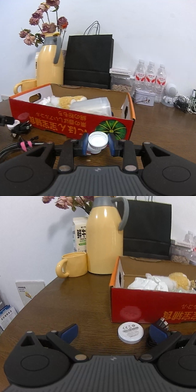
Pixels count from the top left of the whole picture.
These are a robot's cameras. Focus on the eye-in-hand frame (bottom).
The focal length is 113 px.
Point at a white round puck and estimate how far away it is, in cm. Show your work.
Location: (130, 332)
Edges: (117, 330), (143, 335)
Apparent size = √((143 − 117)² + (335 − 330)²) = 26 px
Physical size ≈ 4.0 cm
Depth = focal length × physical size / apparent size = 113 × 4.0 / 26 = 17.4 cm
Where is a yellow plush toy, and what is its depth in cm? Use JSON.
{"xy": [179, 280], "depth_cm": 22.2}
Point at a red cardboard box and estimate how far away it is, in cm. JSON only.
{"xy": [167, 307], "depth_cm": 16.5}
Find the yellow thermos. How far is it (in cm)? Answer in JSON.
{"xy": [104, 238], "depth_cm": 33.2}
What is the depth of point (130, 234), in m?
0.445
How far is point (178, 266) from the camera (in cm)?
33.9
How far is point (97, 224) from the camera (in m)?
0.309
